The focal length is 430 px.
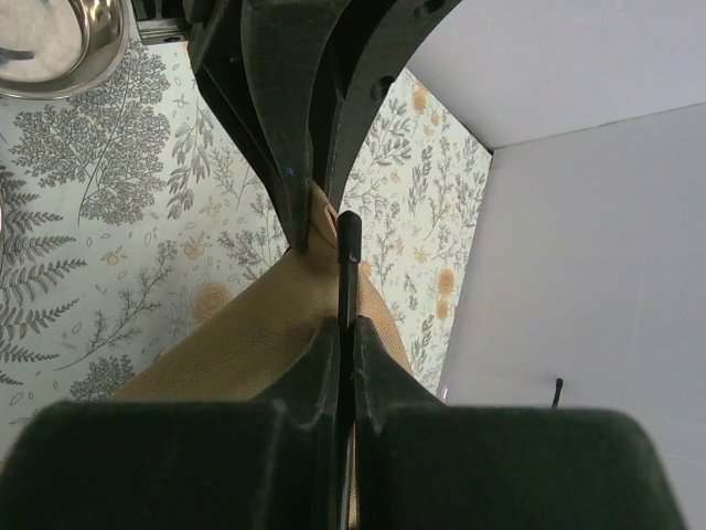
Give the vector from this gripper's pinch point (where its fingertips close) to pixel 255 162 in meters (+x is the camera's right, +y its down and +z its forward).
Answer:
(-0.038, -0.063, 0.026)

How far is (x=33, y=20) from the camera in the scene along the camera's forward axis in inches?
12.21

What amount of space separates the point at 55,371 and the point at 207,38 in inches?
11.96

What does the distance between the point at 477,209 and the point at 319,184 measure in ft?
1.88

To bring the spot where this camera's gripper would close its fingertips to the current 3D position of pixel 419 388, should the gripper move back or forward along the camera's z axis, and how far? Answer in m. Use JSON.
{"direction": "back", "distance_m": 0.064}

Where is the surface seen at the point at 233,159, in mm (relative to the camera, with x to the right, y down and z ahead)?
(-115, -106, 415)

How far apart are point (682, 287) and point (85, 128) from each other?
0.60 meters

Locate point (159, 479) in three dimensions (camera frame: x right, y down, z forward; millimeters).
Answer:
(-14, 15, 30)

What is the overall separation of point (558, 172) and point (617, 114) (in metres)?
0.10

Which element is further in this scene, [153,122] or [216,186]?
[216,186]

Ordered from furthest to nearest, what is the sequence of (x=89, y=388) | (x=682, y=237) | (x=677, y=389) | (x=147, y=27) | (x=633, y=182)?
1. (x=633, y=182)
2. (x=682, y=237)
3. (x=677, y=389)
4. (x=89, y=388)
5. (x=147, y=27)

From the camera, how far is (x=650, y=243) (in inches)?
20.11

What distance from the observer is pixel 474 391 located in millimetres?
608

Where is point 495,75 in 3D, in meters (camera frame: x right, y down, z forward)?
(0.191, -0.260, 0.577)

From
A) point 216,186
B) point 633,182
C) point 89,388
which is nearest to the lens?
point 89,388

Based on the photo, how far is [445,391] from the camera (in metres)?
0.64

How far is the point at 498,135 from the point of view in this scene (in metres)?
0.70

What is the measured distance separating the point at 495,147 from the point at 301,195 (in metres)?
0.65

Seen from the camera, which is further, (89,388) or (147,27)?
(89,388)

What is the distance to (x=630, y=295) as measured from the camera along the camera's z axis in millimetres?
508

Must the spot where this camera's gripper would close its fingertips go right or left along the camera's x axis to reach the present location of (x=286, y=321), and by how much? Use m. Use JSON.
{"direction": "left", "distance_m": 0.022}

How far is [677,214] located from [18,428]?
0.67 meters

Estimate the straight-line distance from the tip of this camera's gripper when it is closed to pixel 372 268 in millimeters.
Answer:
390

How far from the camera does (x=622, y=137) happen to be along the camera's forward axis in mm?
578

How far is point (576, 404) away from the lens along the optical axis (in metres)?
0.51

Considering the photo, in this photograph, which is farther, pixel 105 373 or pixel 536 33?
pixel 536 33

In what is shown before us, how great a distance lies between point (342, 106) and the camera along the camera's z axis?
5.23 inches
